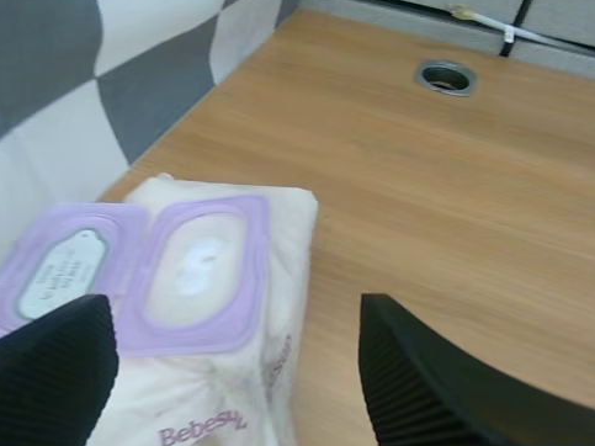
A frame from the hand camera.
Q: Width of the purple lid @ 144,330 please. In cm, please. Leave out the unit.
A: 6.4
